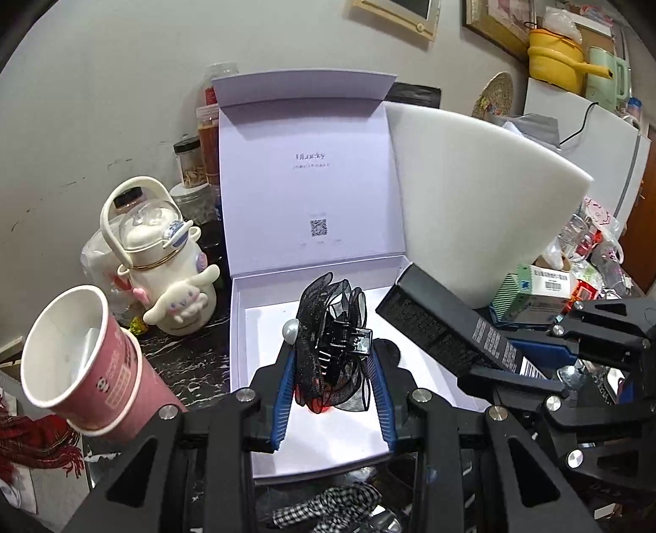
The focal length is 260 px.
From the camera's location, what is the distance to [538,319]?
11.36 inches

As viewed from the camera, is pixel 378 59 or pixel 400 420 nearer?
pixel 400 420

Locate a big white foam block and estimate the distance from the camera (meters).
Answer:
(472, 204), 0.258 meters

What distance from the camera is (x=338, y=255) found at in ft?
1.040

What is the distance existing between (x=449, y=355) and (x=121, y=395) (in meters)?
0.177

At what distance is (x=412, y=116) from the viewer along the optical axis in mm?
280

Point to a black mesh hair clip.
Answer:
(332, 331)

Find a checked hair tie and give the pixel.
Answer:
(332,505)

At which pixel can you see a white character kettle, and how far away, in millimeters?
(163,272), 225 millimeters

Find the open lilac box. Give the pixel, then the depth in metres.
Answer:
(239, 331), 0.269 metres

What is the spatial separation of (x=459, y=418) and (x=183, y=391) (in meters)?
0.284

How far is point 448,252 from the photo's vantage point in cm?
30.0

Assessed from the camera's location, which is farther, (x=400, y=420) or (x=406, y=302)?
(x=406, y=302)

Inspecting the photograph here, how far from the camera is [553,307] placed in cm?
26.9

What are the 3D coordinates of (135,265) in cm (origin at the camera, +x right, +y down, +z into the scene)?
(-19.6, -0.3, 21.1)

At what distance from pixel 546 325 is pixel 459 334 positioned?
0.354m

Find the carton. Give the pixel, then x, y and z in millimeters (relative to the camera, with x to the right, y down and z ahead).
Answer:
(451, 331), at (52, 27, 99)

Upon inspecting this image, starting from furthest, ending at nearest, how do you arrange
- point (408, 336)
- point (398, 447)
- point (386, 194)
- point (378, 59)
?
point (378, 59) → point (386, 194) → point (408, 336) → point (398, 447)

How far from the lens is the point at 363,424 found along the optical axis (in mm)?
220

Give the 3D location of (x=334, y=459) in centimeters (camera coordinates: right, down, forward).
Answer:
(0.6, 17.7, 19.2)

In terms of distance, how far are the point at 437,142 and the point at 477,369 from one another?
0.853ft

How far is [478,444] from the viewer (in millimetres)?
58

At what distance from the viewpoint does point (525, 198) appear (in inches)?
8.70
